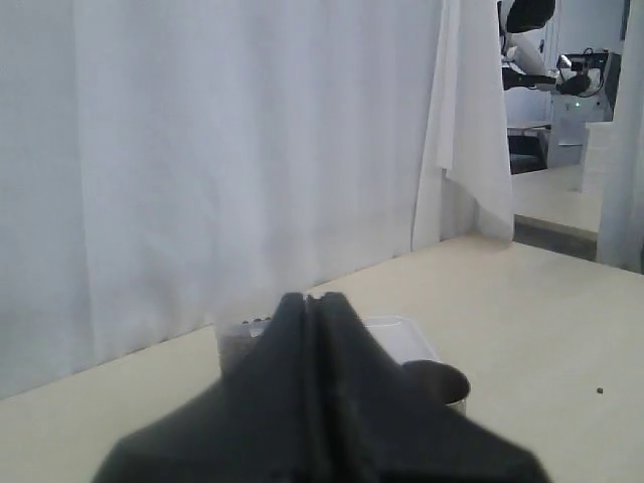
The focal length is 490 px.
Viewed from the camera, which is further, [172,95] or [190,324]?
[190,324]

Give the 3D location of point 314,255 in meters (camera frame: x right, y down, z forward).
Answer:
(-0.011, 0.068, 0.931)

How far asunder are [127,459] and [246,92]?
75.5 centimetres

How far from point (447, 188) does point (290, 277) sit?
47.3 cm

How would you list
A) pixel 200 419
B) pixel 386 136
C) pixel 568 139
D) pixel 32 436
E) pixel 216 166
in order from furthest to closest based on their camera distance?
pixel 568 139 → pixel 386 136 → pixel 216 166 → pixel 32 436 → pixel 200 419

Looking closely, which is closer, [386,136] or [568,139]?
[386,136]

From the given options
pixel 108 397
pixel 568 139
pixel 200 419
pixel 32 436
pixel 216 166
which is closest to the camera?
pixel 200 419

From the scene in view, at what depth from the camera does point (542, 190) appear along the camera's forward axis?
1569 mm

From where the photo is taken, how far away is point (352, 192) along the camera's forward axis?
3.175 ft

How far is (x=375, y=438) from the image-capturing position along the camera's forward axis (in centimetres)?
5.8

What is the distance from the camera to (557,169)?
6.195 ft

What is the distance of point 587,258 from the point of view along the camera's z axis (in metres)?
1.180

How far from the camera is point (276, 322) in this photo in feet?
0.318

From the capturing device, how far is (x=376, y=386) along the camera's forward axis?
7.5cm

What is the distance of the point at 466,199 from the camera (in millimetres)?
1214

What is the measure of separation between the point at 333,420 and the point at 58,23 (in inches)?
25.64

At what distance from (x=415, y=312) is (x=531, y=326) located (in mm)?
176

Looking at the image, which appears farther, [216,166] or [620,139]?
[620,139]

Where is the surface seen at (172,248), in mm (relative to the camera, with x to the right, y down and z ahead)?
(-219, 43, 738)

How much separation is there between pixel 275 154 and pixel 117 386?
1.364 feet

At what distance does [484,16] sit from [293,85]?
48.0 cm

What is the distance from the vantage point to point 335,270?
0.977 m

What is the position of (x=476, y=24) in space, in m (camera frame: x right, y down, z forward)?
(0.327, -0.407, 1.045)
